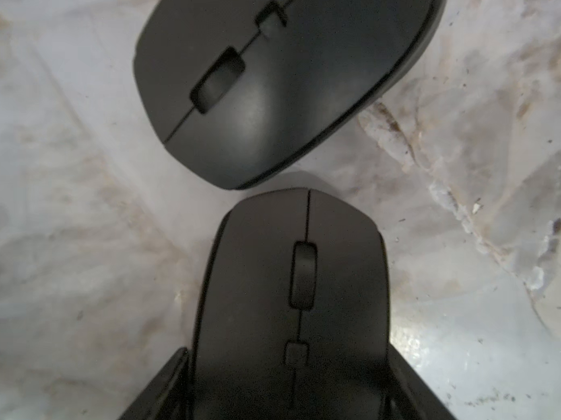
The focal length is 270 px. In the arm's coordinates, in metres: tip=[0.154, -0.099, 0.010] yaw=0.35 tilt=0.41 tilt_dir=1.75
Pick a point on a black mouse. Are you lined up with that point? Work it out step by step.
Black mouse: at (298, 289)
Where the gripper would land: (279, 360)
Offset right in the picture ≈ 0.004 m
Offset up in the picture ≈ 0.031 m
Picture right, in the arm's axes = (cos(yaw), sin(yaw)) = (cos(0.35), sin(0.35)) = (0.939, 0.343)
Picture up, in the arm's axes = (-sin(yaw), cos(yaw)) = (-0.343, 0.939)
Move = offset right · picture right + offset up · picture up = 0.004 · (0.939, 0.343) + 0.031 · (-0.343, 0.939) = (-0.007, 0.030) m
Target = tip + move = (0.154, -0.099) + (-0.007, 0.030) = (0.147, -0.069) m
Distance to move = √((-0.007)² + 0.030²) = 0.031 m
Lined up (within 0.02 m)? 0.031 ≥ 0.02, so no
